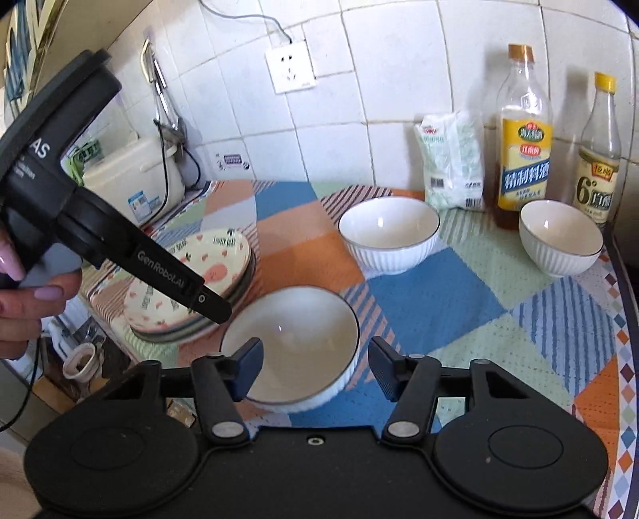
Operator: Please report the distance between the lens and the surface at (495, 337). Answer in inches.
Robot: around 9.9 in
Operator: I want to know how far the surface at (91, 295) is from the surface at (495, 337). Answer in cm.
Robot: around 71.7 cm
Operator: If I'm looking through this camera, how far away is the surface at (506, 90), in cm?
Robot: around 26.7 cm
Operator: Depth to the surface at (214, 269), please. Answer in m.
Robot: around 0.409 m
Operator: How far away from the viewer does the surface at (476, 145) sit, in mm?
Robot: around 361 mm
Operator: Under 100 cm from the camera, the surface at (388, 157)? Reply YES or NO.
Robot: YES
